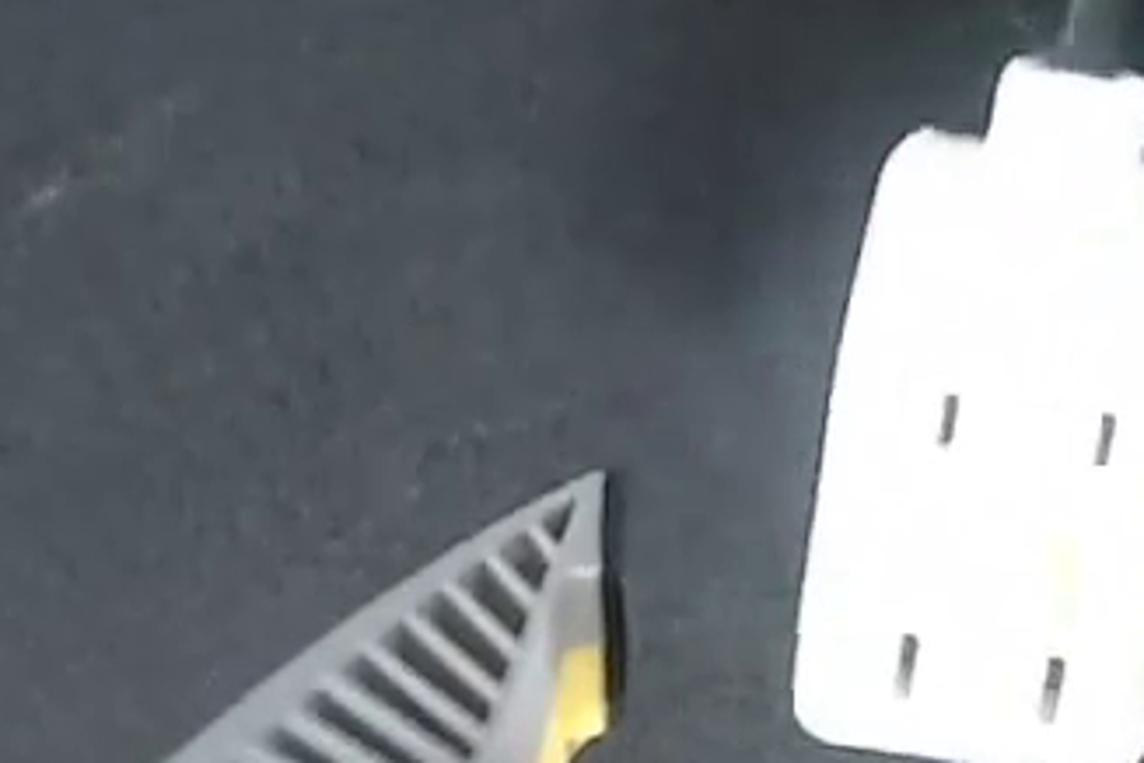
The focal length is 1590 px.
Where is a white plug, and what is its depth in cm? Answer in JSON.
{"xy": [1044, 313], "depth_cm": 11.7}
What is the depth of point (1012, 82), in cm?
12.2
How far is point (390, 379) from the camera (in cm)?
14.5
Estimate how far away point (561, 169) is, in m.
0.137
